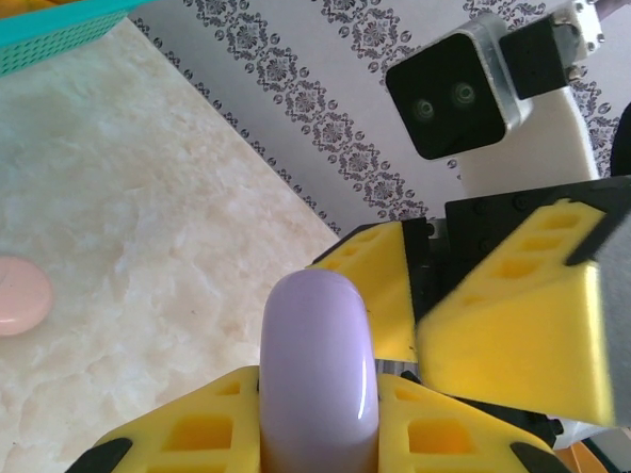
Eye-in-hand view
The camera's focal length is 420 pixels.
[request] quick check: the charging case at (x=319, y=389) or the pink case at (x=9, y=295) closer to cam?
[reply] charging case
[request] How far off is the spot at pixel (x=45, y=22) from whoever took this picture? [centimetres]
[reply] 25.2
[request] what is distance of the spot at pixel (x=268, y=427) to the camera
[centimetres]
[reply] 6.6
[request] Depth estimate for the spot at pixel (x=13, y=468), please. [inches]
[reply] 8.3
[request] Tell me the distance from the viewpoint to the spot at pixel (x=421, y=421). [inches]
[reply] 2.8
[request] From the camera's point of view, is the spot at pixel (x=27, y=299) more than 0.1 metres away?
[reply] yes
